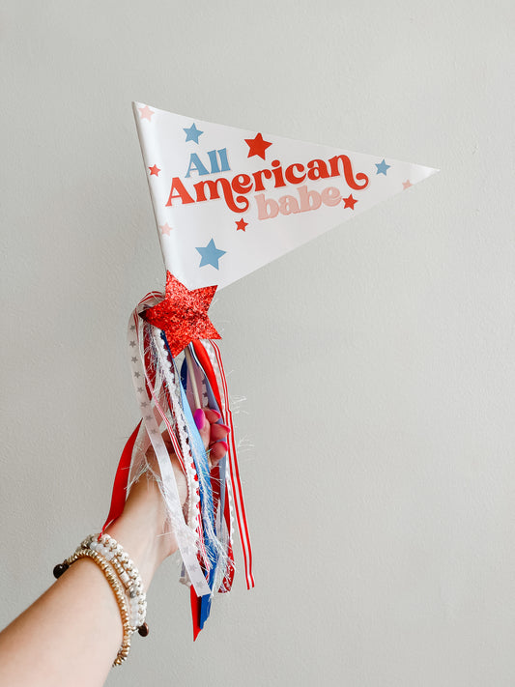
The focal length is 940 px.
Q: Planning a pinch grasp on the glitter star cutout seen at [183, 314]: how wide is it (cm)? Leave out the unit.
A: 5
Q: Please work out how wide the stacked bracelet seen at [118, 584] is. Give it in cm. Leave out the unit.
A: 7
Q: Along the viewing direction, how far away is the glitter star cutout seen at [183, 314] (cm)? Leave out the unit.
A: 57
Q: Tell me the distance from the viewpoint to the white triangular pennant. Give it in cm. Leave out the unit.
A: 59
